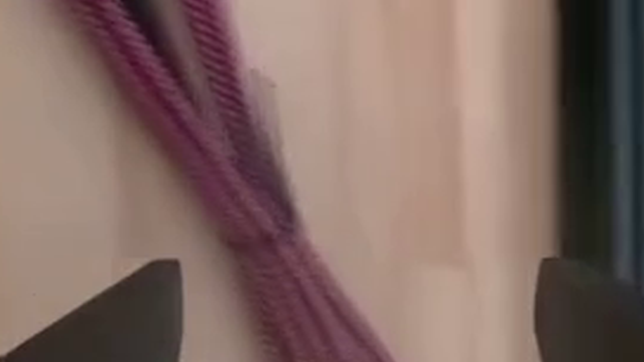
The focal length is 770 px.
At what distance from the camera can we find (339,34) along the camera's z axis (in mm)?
178

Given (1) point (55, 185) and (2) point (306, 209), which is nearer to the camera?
(1) point (55, 185)

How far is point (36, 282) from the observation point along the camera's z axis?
13.9cm

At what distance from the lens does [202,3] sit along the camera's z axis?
14.3 cm

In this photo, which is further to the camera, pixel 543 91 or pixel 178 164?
pixel 543 91

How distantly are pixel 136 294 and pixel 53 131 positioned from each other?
0.063 m

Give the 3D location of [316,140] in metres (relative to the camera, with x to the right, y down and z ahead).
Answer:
(-0.002, -0.009, 0.175)

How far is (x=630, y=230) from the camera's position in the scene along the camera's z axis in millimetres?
219

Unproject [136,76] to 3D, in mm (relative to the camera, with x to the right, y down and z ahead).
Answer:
(-35, -19, 141)

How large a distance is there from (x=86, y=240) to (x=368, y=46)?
0.081 meters

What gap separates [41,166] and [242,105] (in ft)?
0.129

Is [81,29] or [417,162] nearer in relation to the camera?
[81,29]

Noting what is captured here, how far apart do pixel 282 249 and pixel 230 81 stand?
0.036 m

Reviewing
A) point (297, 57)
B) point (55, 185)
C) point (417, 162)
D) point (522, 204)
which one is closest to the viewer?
point (55, 185)

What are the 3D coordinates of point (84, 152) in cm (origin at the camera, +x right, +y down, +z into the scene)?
(-4.5, -0.5, 14.3)

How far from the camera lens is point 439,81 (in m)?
0.197

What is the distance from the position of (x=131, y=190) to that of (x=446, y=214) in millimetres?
86

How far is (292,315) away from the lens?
6.37 inches

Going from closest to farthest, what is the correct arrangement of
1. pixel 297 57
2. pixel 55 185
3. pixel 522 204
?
pixel 55 185
pixel 297 57
pixel 522 204

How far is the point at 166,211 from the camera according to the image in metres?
0.154

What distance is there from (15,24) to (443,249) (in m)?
0.117

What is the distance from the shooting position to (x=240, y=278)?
0.164 m

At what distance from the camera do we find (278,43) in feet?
0.552
